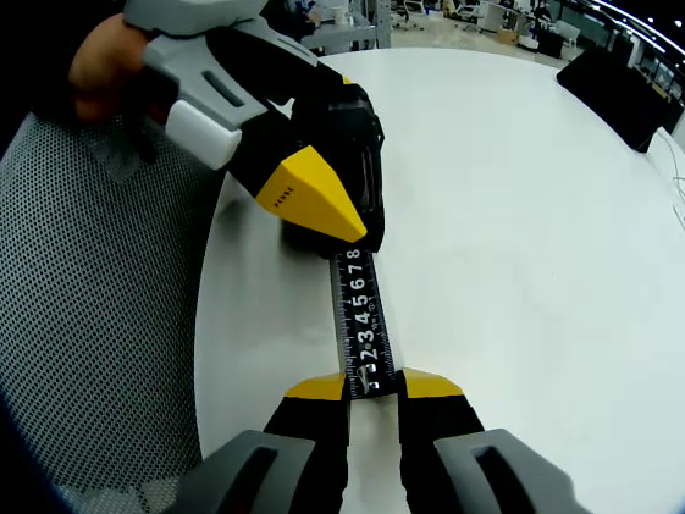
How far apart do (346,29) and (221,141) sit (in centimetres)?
98.1

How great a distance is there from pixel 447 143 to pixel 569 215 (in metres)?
0.128

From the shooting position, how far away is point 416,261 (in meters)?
0.155

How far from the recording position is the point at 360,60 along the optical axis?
33.7cm

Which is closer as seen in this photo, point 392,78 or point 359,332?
point 359,332

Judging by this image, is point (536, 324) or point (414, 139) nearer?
point (536, 324)

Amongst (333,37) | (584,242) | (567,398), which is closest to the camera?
(567,398)

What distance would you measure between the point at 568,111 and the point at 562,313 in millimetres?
342

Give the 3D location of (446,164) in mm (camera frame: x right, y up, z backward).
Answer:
(85, 77, -193)

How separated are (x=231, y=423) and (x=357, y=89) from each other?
202mm

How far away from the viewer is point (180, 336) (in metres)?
0.165

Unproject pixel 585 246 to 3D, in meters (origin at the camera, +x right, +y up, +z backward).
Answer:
(0.191, 0.008, -0.138)

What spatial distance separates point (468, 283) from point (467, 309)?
1.6 centimetres

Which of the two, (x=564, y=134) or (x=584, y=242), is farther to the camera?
(x=564, y=134)

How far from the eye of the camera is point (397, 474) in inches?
3.85

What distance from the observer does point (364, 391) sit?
0.366 feet

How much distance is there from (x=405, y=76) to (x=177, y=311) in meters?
0.380

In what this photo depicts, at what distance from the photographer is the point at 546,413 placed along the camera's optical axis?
3.73 inches

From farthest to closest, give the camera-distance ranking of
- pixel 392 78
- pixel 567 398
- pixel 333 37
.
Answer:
pixel 333 37
pixel 392 78
pixel 567 398

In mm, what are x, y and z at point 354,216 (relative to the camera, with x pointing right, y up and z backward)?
(6, 18, -118)

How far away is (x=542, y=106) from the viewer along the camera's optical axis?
236 mm

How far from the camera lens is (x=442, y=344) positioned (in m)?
0.129

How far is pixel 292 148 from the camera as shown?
0.331 ft
